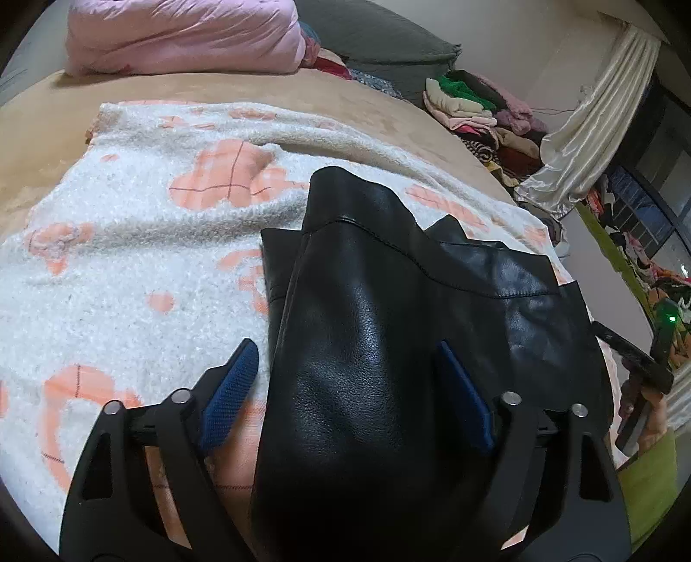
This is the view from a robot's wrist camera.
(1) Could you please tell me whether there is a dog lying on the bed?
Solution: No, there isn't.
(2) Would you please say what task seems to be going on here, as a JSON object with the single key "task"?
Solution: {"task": "handling or folding a black leather-like item on a bed"}
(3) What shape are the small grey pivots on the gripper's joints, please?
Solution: They are round.
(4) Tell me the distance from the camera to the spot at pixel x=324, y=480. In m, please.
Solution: 0.07m.
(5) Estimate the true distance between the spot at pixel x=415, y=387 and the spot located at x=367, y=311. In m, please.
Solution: 0.04m.
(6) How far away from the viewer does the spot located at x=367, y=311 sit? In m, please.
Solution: 0.10m.
